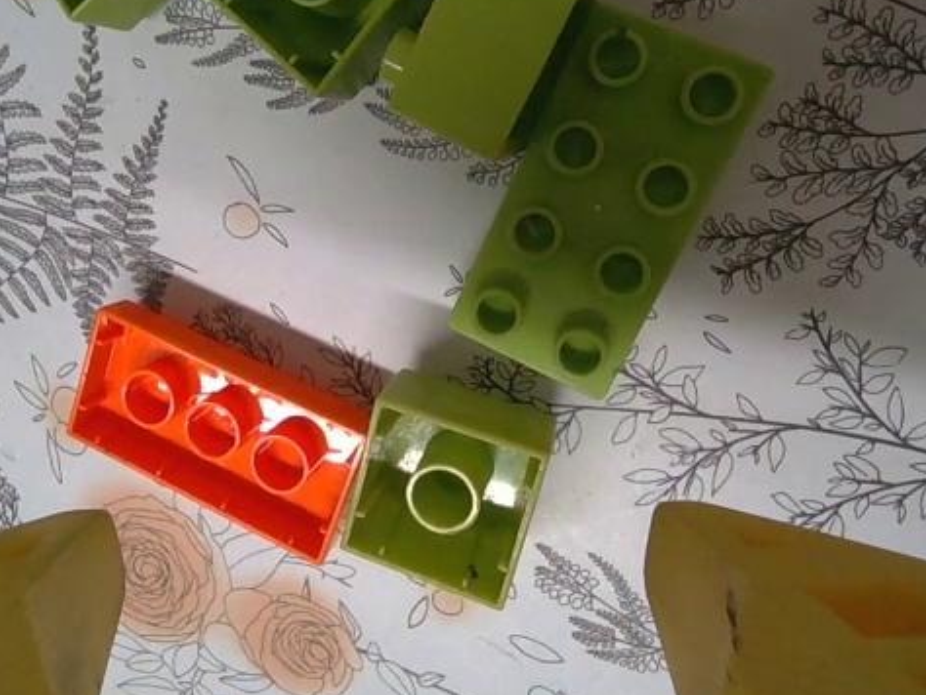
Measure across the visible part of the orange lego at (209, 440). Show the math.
True size ≈ 3.2 cm
Edges: (185, 492), (248, 358)
Size in the image = √((248 - 185)² + (492 - 358)²) = 148 px
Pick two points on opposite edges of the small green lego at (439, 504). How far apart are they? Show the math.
True size ≈ 3.4 cm
Edges: (418, 574), (474, 392)
Size in the image = √((474 - 418)² + (574 - 392)²) = 190 px
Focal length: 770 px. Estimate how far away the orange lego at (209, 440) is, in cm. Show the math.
Distance from the camera = focal length · true size / size in the image = 770 · 3.2 / 148 = 16.6 cm
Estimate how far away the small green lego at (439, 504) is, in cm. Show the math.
Distance from the camera = focal length · true size / size in the image = 770 · 3.4 / 190 = 13.8 cm
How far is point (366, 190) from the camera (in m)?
0.15
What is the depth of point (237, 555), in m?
0.18
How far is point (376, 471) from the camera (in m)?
0.14
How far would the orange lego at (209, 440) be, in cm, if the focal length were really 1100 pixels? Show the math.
Distance from the camera = focal length · true size / size in the image = 1100 · 3.2 / 148 = 23.8 cm
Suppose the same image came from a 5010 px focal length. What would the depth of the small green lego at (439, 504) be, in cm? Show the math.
Distance from the camera = focal length · true size / size in the image = 5010 · 3.4 / 190 = 89.7 cm
